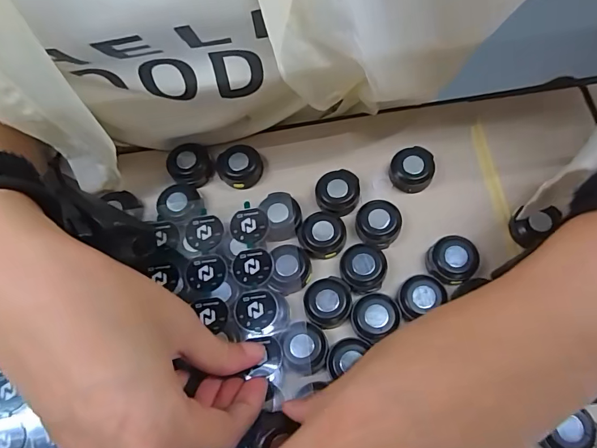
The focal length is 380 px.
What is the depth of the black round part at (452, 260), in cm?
23.7
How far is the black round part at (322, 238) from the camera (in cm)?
24.8
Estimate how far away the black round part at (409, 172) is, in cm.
26.0
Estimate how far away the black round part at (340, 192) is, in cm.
25.8
